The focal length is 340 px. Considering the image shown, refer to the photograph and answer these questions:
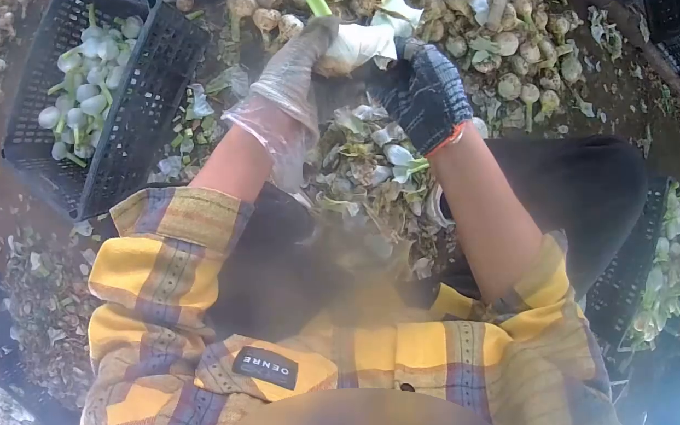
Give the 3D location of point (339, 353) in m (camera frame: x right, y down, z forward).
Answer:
(0.004, 0.116, 0.261)

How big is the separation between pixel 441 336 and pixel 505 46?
2.072 ft

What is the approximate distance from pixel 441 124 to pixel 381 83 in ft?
0.28

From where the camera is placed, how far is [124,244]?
23.2 cm

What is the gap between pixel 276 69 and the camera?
264 mm

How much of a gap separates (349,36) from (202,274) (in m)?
0.24

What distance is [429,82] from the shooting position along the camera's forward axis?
0.858 feet

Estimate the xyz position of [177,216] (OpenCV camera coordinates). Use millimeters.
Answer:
(-132, 5, 254)

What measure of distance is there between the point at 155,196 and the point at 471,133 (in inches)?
11.38

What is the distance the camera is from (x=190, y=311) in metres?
0.25

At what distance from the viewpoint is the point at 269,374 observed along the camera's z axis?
225 mm

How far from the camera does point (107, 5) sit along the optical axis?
53.0 centimetres

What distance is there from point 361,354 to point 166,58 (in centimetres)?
58.9

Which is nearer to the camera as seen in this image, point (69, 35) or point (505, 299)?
point (505, 299)

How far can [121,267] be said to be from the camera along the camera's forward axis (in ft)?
0.75

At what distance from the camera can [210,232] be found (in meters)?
0.26

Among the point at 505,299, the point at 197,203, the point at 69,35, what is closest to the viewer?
the point at 197,203

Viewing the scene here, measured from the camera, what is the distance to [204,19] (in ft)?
2.01

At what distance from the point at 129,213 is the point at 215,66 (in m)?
0.48

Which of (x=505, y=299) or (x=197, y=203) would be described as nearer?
(x=197, y=203)

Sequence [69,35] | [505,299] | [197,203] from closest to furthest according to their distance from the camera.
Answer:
1. [197,203]
2. [505,299]
3. [69,35]

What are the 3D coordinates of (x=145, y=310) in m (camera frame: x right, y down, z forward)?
(-0.144, 0.081, 0.222)
